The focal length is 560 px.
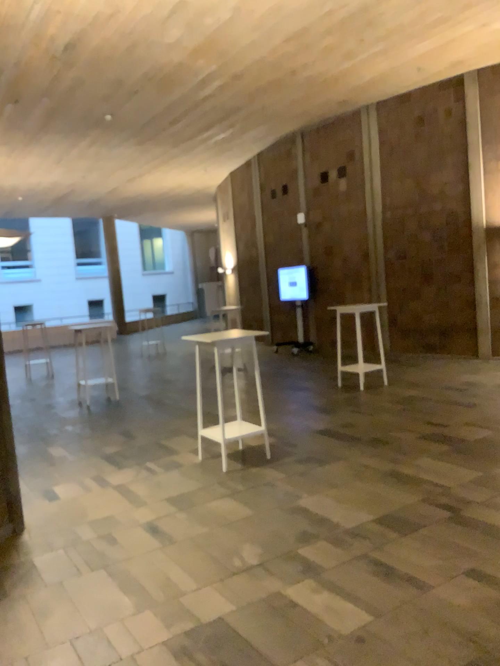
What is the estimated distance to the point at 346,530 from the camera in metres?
3.51

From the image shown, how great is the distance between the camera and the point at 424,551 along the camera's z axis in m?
3.19

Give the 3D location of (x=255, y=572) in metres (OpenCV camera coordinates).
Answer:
(0.04, 1.37, 3.12)

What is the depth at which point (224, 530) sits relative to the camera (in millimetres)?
3664

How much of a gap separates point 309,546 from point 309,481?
42.1 inches

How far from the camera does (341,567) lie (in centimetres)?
309

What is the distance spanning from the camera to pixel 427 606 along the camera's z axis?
2.67 m

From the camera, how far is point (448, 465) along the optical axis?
4.52 metres

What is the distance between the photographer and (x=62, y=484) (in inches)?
189

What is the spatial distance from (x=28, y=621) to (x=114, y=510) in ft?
4.39

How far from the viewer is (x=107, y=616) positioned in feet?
9.28

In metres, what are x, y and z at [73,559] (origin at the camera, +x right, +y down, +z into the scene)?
(-1.09, 1.44, 3.46)

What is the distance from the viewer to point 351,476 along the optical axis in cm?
445

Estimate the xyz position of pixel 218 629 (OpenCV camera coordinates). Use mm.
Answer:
(-141, 1425, 2627)
